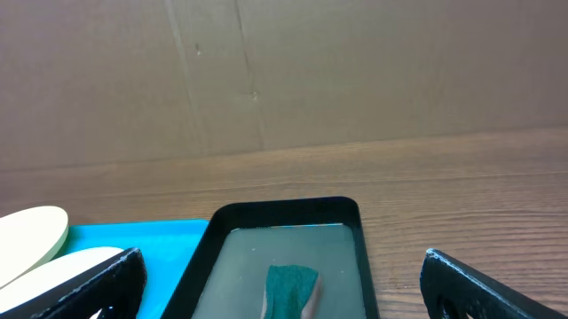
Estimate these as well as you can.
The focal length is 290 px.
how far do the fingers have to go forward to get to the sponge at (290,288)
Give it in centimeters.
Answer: That'd be 12.5 centimeters.
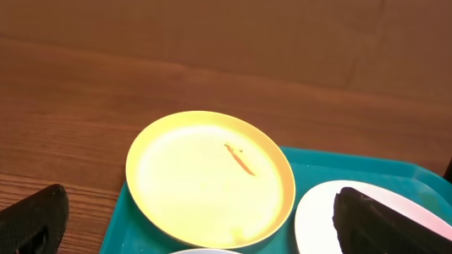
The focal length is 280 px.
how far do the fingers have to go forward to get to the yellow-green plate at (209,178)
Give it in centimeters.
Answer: That'd be 17.1 centimeters.
